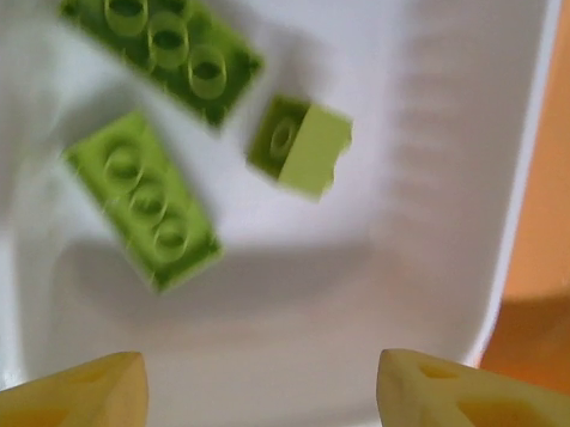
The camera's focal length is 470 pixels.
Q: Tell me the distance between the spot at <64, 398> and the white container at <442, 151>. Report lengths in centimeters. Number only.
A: 16
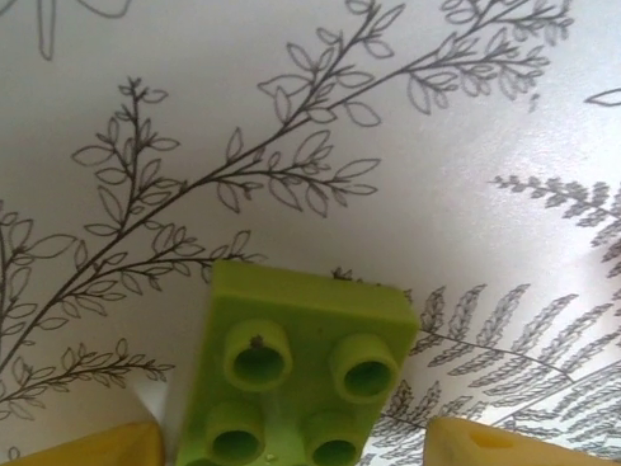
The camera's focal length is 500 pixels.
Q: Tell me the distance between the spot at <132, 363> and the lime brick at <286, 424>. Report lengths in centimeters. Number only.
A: 3
